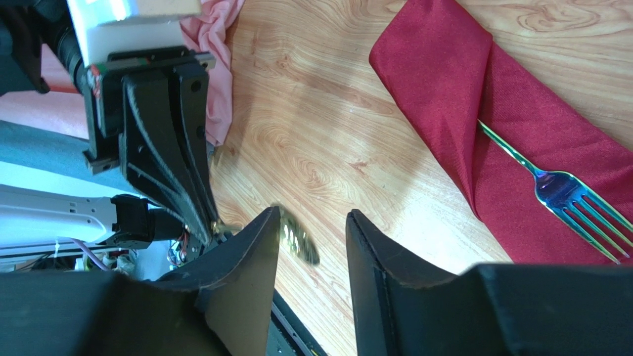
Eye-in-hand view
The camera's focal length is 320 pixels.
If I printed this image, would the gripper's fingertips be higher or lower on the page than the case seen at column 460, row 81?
In the image, the gripper's fingertips appear lower than the case seen at column 460, row 81.
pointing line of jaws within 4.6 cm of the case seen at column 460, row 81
No
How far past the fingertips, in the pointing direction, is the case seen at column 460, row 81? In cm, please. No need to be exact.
Looks like 12 cm.
